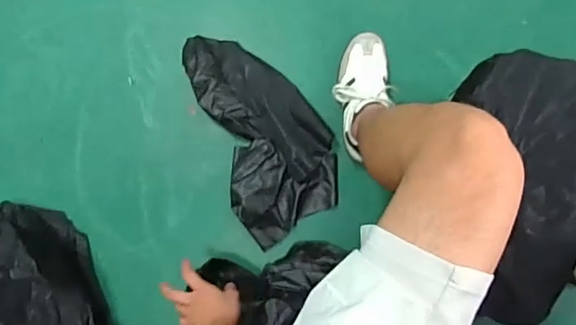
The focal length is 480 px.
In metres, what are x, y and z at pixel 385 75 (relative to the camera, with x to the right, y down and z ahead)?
(0.195, -0.174, 0.952)

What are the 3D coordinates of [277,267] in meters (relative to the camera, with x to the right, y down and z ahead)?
(-0.020, 0.209, 0.955)

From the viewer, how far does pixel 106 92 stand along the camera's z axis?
1.039 m

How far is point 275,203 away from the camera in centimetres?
97.2

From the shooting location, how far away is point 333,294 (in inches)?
20.92

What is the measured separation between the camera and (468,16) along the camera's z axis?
100.1 cm

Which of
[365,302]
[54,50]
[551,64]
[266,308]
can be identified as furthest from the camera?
[54,50]

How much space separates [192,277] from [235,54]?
46.8 centimetres

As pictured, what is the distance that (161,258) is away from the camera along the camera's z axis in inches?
38.65

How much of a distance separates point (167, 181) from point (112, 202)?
0.125 m

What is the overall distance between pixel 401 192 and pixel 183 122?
2.018 feet

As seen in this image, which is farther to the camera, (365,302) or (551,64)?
(551,64)

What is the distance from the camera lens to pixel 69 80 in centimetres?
104.9

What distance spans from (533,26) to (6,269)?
43.45 inches

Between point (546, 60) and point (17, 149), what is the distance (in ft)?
3.378

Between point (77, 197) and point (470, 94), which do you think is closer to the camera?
point (470, 94)

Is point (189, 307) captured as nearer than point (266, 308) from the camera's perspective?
Yes

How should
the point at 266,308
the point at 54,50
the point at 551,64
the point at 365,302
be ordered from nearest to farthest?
the point at 365,302, the point at 551,64, the point at 266,308, the point at 54,50

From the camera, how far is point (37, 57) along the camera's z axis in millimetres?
1056

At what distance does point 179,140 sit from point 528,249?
67.9 cm

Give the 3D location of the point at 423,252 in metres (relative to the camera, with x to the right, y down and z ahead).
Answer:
(0.132, 0.088, 0.465)

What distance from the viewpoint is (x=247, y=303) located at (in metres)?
0.927

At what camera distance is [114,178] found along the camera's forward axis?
1011 mm
